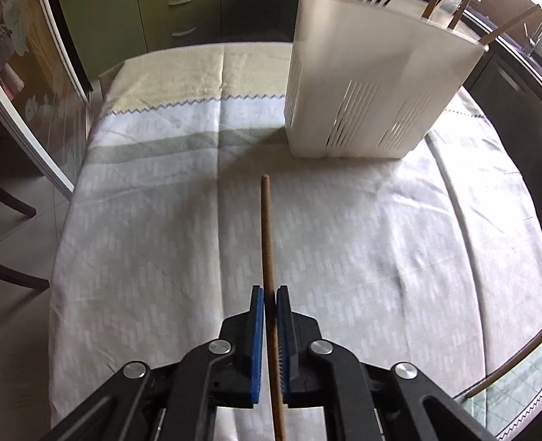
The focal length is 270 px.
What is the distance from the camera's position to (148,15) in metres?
1.05

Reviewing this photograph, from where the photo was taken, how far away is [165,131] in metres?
0.25

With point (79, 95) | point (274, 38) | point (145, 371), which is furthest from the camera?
point (274, 38)

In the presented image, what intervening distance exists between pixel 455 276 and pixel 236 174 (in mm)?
229

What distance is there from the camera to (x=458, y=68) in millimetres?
145

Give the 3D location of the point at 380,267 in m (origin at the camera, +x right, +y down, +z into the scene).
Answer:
(0.092, 0.038, 0.211)

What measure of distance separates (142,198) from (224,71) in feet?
0.65

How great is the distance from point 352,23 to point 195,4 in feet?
5.16

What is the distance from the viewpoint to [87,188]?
21.5 centimetres

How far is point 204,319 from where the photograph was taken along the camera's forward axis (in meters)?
0.18

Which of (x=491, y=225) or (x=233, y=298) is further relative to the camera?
(x=491, y=225)

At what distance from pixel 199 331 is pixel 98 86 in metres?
1.76

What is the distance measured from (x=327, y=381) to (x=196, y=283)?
14.5cm

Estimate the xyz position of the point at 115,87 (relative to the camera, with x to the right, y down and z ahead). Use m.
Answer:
(-0.203, -0.178, 0.283)

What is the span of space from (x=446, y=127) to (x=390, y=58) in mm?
230

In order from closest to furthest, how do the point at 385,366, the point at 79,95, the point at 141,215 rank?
the point at 385,366 → the point at 141,215 → the point at 79,95

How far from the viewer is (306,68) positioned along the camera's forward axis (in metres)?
0.16

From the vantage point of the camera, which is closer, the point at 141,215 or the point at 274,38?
the point at 141,215

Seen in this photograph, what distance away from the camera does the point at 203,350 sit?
75 millimetres

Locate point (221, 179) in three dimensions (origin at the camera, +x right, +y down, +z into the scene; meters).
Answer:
(-0.043, -0.035, 0.233)

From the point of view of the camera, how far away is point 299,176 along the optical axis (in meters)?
0.24

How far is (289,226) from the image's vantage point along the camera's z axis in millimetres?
220

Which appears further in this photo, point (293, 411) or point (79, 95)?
point (79, 95)
